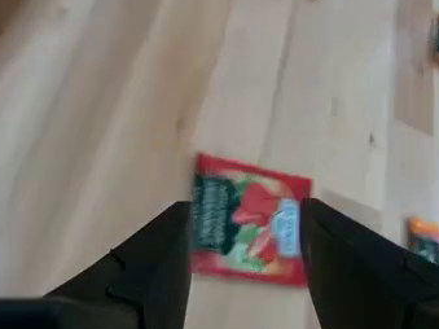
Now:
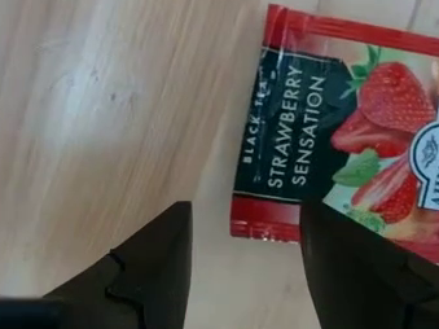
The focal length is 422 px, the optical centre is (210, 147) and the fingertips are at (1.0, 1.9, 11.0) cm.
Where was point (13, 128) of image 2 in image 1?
[51, 213]
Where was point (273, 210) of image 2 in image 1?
[209, 256]
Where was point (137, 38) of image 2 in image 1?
[127, 168]
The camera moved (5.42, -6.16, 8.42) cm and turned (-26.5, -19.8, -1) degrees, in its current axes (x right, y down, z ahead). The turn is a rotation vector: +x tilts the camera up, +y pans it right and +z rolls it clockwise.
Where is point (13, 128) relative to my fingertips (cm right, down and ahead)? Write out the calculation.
Match in image 1: (51, 213)
Lens distortion: small
Without the rotation = (51, 213) rotated by (26.5, 19.8, 1) degrees = (204, 12)
Shift in x = 204 − 13 = 191 px
Pixels from centre = 204 − 210 = -6 px
Depth = (focal length × move right − pixels from centre × move ahead) ÷ shift = (422 × 5.42 − (-6) × 8.42) ÷ 191 = (2287.24 − (-50.52)) ÷ 191 = 2337.76 ÷ 191 = 12.2 cm
Right of the camera = (x − centre x) × depth ÷ focal length = (13 − 210) × 12.2 ÷ 422 = -5.7 cm
Down from the camera = (y − centre y) × depth ÷ focal length = (128 − 147) × 12.2 ÷ 422 = -0.5 cm
From the fingertips = (right, down, depth) − fingertips = (-5.7, -0.5, 12.2) − (1.0, 1.9, 11.0) = (-6.7, -2.4, 1.2) cm
Between the fingers? no
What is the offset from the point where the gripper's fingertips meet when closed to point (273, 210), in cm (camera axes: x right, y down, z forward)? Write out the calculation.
Match in image 1: (209, 256)
Lens distortion: small
Without the rotation = (209, 256) rotated by (26.5, 19.8, 1) degrees = (363, 57)
Shift in y = 57 − 210 = -153 px
Pixels from centre = 57 − 147 = -90 px
Depth = (focal length × move down − pixels from centre × move ahead) ÷ shift = (422 × (-6.16) − (-90) × 8.42) ÷ (-153) = (-2599.52 − (-757.8)) ÷ (-153) = -1841.72 ÷ (-153) = 12.0 cm
Right of the camera = (x − centre x) × depth ÷ focal length = (273 − 210) × 12.0 ÷ 422 = 1.8 cm
Down from the camera = (y − centre y) × depth ÷ focal length = (210 − 147) × 12.0 ÷ 422 = 1.8 cm
From the fingertips = (right, down, depth) − fingertips = (1.8, 1.8, 12.0) − (1.0, 1.9, 11.0) = (0.8, -0.1, 1.0) cm
Between the fingers? maybe
